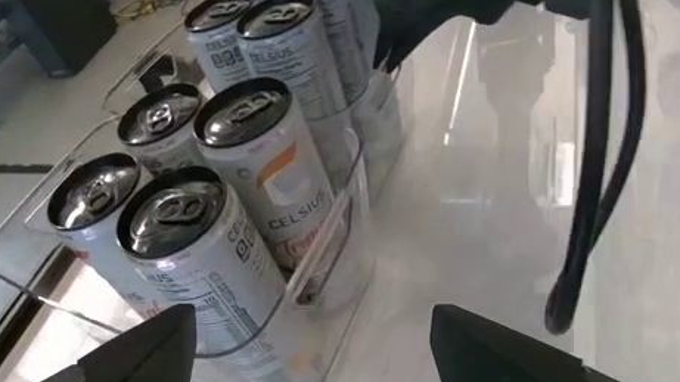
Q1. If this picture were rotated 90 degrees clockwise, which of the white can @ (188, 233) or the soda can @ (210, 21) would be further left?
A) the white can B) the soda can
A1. A)

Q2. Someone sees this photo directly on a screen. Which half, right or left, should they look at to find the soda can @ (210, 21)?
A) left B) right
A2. A)

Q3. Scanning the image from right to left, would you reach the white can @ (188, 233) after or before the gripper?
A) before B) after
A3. B)

